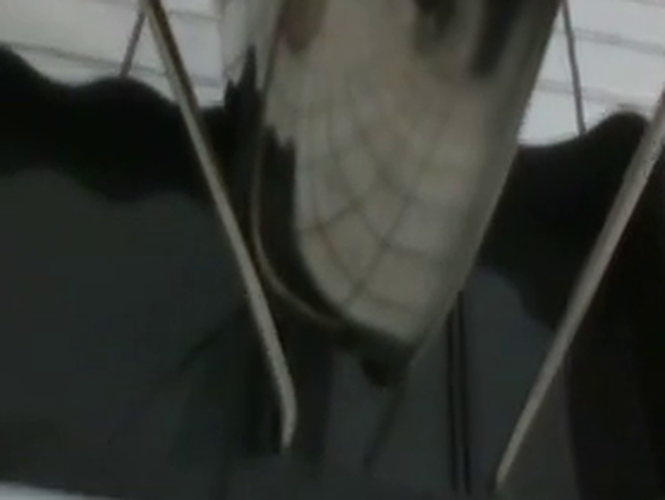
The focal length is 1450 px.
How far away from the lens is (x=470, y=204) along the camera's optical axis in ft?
0.78

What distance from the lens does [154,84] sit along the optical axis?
436 mm

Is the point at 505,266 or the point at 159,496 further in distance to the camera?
the point at 505,266

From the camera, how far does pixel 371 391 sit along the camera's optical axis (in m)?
0.35

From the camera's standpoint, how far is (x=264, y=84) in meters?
0.25

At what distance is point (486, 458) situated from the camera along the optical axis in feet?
1.10

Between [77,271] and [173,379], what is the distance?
0.142 ft

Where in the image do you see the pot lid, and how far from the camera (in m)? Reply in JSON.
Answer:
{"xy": [417, 37], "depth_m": 0.225}

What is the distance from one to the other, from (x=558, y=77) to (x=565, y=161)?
9.4 cm

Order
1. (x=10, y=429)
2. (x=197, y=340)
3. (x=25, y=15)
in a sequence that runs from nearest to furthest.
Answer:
1. (x=10, y=429)
2. (x=197, y=340)
3. (x=25, y=15)

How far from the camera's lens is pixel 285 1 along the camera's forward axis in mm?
236

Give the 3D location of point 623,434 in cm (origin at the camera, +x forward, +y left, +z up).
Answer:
(35.2, -7.0, -4.4)

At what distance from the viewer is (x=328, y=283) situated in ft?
0.83

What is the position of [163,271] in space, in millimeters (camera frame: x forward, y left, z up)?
(366, 43, -5)

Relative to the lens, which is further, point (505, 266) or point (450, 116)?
point (505, 266)

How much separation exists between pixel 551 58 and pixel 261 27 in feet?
0.89

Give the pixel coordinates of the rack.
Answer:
[283, 324]

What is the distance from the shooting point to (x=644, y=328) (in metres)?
0.37
